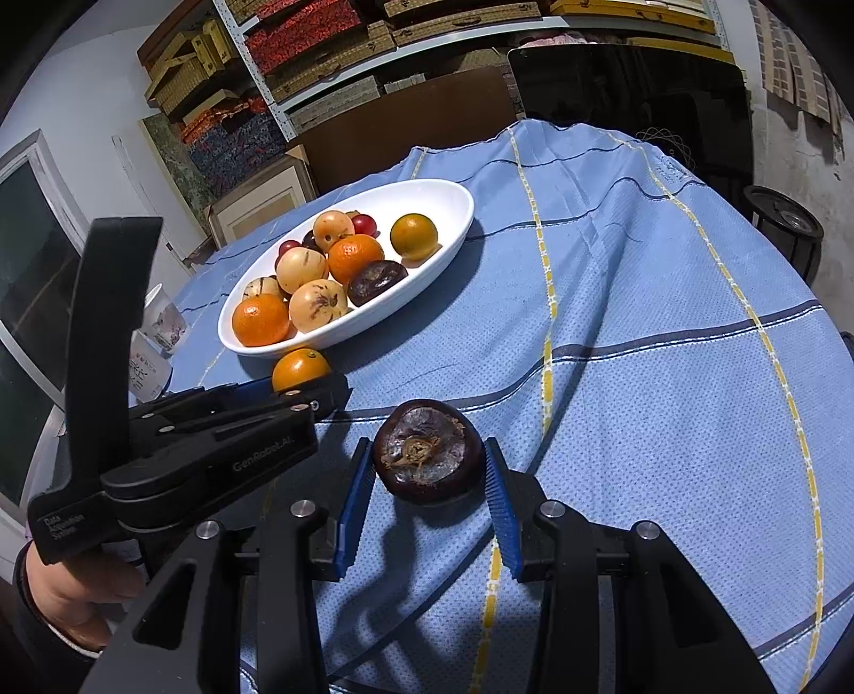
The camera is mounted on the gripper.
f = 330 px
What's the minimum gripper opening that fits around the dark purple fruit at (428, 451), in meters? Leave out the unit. 0.038
